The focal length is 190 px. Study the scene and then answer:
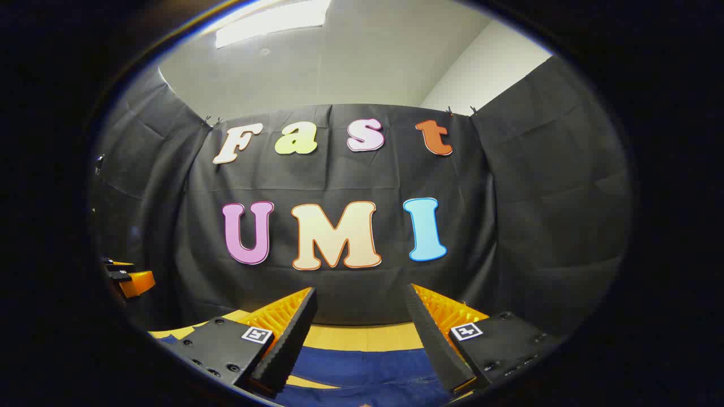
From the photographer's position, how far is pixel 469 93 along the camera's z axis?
3.044ft

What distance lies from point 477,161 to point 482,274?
69.2 cm

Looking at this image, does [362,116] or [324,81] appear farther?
[324,81]

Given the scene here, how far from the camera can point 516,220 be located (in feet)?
2.13

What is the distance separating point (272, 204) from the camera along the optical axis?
66.6 centimetres

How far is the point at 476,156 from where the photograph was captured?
856 mm

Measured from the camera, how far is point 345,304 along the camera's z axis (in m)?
0.62

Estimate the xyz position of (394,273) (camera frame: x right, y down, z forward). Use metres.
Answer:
(0.124, 0.293, 0.658)

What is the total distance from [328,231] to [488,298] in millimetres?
927

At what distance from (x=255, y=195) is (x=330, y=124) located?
53.3 cm

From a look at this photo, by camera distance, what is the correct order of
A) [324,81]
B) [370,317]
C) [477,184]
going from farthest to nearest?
[324,81]
[477,184]
[370,317]

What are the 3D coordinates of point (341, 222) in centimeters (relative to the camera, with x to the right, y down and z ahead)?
(-8.2, 6.3, 68.4)

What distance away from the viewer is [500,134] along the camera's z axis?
713 millimetres

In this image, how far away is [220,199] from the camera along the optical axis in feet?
2.05

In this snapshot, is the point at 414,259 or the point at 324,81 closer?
the point at 414,259

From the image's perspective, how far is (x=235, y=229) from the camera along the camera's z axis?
60.9cm

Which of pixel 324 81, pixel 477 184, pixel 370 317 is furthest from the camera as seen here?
pixel 324 81

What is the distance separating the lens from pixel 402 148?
31.69 inches

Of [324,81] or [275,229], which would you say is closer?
[275,229]

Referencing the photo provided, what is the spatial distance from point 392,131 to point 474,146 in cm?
52.5

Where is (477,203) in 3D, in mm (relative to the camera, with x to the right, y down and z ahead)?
(574, -24, 772)

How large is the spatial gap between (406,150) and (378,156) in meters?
0.15

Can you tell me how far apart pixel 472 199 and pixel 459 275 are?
412 mm
